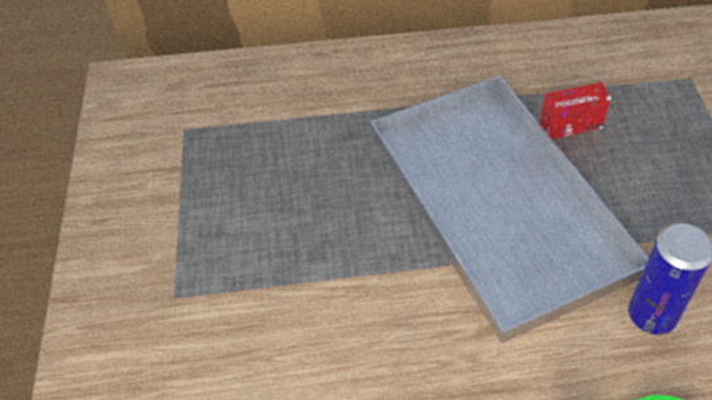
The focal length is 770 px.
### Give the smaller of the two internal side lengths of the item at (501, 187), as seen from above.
About 0.18 meters.

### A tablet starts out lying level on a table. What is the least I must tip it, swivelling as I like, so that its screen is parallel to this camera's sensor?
About 38°.

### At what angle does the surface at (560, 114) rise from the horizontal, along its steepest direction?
About 89°.

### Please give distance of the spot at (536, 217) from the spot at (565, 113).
About 0.14 meters.

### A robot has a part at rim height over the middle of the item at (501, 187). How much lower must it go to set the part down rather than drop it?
About 0.02 meters.

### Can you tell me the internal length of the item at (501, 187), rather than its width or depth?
About 0.33 meters.

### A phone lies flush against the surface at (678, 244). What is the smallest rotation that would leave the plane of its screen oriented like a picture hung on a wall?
About 90°.

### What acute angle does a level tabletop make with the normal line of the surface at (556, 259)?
About 90°.

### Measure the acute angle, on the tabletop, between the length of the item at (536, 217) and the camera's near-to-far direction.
About 19°.

